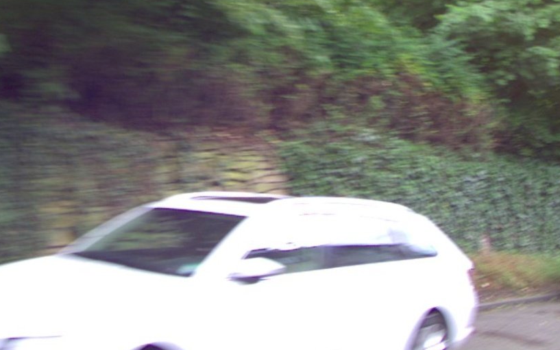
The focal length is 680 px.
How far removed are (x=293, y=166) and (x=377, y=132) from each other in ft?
5.08

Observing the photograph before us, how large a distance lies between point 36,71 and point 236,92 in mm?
3018

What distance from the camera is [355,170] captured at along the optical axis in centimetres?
1077

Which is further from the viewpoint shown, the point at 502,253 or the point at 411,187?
the point at 502,253

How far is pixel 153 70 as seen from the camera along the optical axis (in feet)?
26.2

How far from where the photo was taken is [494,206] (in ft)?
45.9

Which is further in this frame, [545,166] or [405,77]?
[545,166]

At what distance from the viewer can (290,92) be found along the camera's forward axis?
388 inches

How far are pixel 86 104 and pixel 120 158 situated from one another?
1438 mm

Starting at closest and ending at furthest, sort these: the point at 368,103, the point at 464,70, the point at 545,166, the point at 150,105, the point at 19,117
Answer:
1. the point at 19,117
2. the point at 150,105
3. the point at 368,103
4. the point at 464,70
5. the point at 545,166

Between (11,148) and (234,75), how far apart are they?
3154 mm

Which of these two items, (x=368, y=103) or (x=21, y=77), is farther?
(x=368, y=103)

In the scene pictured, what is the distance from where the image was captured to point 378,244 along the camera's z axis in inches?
203

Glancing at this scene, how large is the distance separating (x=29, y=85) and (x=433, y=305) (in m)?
4.33

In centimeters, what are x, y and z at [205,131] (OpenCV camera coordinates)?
(-96, -53, 871)

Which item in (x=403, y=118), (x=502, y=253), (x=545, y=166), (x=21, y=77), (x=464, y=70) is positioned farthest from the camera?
(x=545, y=166)

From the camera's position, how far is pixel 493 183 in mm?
13970

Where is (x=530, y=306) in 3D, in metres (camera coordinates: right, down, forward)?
(3.65, 1.92, 10.97)

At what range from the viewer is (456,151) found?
13.3 metres

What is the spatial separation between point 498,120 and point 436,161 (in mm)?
2131

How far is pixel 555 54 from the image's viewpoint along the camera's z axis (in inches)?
514

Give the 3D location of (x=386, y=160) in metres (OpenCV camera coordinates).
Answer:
(1.62, -0.20, 11.28)

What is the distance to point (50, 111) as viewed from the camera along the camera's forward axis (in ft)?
23.8
